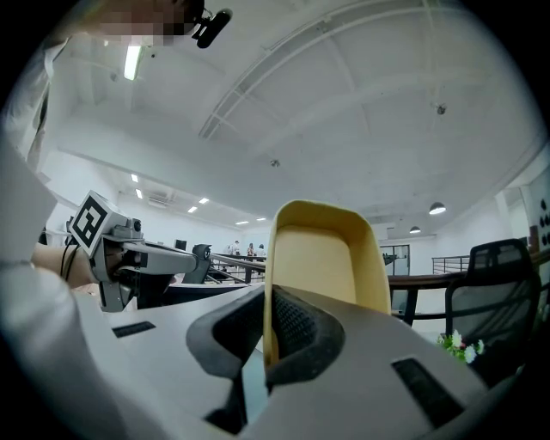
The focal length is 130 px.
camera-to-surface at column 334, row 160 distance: 299 centimeters
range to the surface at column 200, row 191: 233 centimeters
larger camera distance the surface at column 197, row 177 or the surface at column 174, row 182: the surface at column 197, row 177
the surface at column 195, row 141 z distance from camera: 217 centimeters
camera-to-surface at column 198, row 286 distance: 34 centimeters
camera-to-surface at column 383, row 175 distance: 298 centimeters
